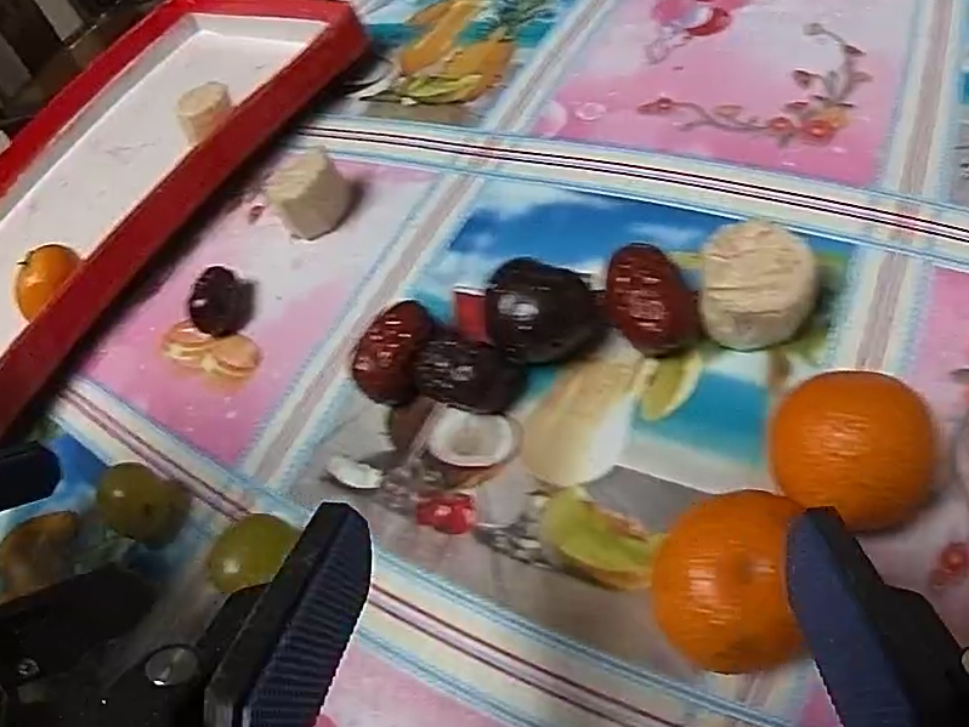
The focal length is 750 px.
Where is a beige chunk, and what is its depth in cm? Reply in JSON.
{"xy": [759, 272], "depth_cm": 18.0}
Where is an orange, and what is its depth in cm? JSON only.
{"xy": [854, 442], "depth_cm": 13.9}
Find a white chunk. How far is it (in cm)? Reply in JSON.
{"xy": [307, 191], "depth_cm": 24.2}
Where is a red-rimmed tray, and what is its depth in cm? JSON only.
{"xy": [105, 174], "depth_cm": 33.6}
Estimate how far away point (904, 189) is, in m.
0.209
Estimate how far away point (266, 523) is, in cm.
17.3
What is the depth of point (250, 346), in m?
0.235
